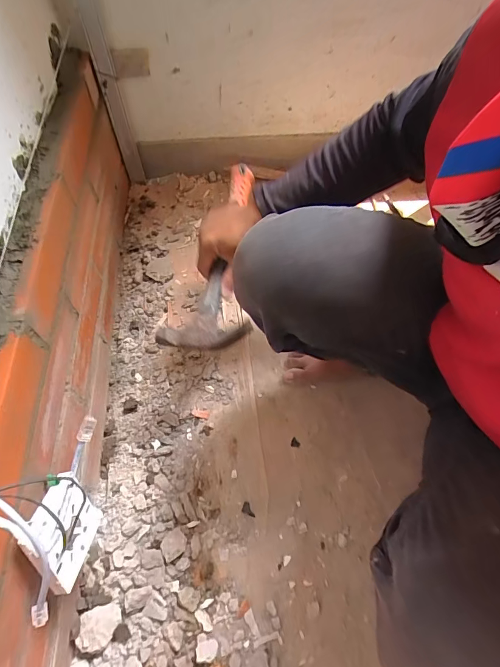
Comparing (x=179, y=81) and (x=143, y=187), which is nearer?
(x=179, y=81)

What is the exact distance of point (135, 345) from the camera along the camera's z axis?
0.68 meters

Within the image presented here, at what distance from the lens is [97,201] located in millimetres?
656

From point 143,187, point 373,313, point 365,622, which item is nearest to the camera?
point 373,313

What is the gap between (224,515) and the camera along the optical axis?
55.2 cm

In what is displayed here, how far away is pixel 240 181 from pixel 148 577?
1.943ft

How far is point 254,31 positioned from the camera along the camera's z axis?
2.244 ft

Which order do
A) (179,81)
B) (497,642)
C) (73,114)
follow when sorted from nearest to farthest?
(497,642)
(73,114)
(179,81)

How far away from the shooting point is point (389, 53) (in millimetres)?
747

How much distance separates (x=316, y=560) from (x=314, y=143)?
2.829ft

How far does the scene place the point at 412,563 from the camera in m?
0.24

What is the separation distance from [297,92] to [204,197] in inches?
11.64

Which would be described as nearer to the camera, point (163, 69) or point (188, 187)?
point (163, 69)

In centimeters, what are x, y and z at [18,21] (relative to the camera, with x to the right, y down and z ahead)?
(-40.4, -54.4, 64.5)

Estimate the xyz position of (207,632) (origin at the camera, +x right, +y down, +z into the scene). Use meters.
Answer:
(-0.056, 0.391, 0.483)

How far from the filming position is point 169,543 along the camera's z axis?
0.52 m

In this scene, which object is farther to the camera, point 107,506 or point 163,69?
point 163,69

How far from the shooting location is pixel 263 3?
2.117 feet

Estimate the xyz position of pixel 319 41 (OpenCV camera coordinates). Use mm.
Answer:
(133, -558, 707)

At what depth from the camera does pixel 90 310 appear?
60.7 cm

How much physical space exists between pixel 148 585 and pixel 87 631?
3.21 inches

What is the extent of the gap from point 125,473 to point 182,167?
27.15 inches

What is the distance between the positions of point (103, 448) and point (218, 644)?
1.028 feet
